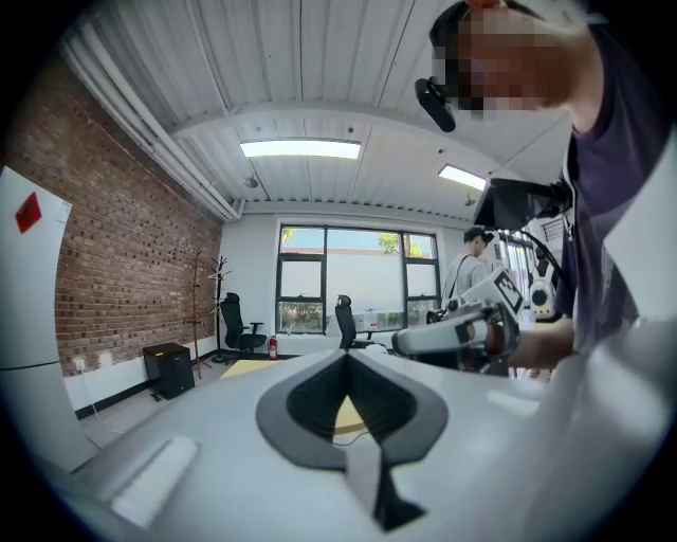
**How far away from the viewer does point column 350, row 327 sit in cm?**
210 cm

**Depth to point column 386, row 160, please. Report lengths in cm.**
189 cm

**please estimate depth for point column 276, row 321
Report lengths in cm.**
287 cm

**Estimate how far point column 241, row 192 lies from point column 386, row 160 in the physical scene. Report lengths in cm.**
247 cm

**Range to point column 241, row 192 in cm?**
241 cm

**Tell me the distance between the camera and point column 434, row 155. Report lengths in cm.**
168 cm

